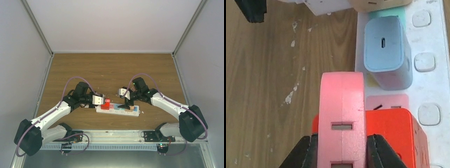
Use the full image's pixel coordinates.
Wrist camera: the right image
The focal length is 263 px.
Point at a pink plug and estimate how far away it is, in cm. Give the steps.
Pixel: (340, 116)
Opposite edges: (317, 143), (366, 143)
Size in the image = 366 - 317 = 49 px
Physical size: about 1.6 cm
Distance from the camera = focal length * physical size / size in the image = 263 * 1.6 / 49 = 8.6 cm
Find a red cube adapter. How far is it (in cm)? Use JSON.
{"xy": [395, 138], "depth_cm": 13.2}
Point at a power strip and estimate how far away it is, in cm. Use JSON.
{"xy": [442, 95], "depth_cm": 19.3}
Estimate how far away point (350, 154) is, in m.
0.084
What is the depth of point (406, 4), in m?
0.240
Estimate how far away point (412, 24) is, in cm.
22.8
